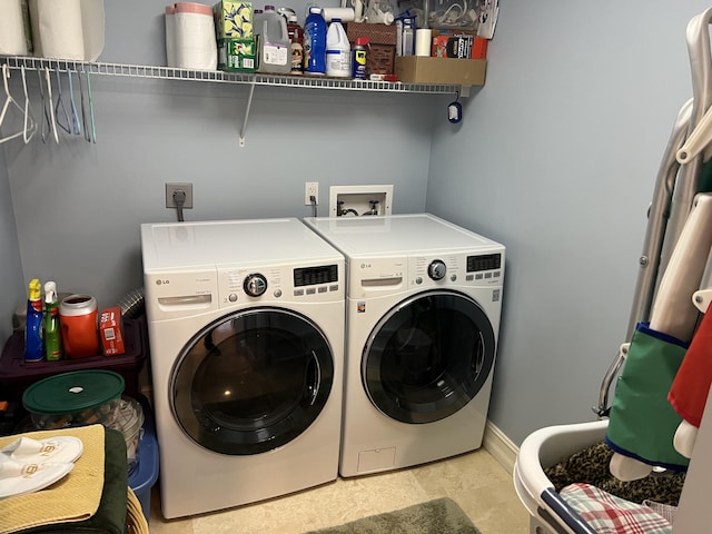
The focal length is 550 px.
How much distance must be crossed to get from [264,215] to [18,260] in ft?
3.16

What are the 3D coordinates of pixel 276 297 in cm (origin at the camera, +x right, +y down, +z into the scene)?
(-26, 10, 177)

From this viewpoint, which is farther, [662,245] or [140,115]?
[140,115]

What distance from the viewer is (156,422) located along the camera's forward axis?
1.78m

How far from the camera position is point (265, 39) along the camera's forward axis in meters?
2.01

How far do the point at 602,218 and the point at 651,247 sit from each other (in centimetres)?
73

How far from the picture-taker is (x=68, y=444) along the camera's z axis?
1100mm

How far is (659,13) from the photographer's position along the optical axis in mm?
1511

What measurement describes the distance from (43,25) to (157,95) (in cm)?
53

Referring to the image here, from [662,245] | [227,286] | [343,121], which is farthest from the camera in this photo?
[343,121]

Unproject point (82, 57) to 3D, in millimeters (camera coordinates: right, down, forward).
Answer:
(-844, -648, 1709)

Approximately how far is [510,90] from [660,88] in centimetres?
65

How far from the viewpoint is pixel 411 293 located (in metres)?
1.94

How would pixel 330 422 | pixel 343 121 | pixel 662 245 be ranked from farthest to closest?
pixel 343 121
pixel 330 422
pixel 662 245

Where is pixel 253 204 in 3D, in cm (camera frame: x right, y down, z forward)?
(-45, -27, 241)

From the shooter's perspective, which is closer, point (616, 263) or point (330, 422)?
point (616, 263)

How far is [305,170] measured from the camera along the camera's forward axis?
2.45m

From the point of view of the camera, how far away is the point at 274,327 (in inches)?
70.4

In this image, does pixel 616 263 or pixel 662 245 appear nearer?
pixel 662 245

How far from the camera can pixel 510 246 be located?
7.08 ft

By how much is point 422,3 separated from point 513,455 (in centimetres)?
187

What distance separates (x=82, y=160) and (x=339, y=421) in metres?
1.38

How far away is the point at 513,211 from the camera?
213cm
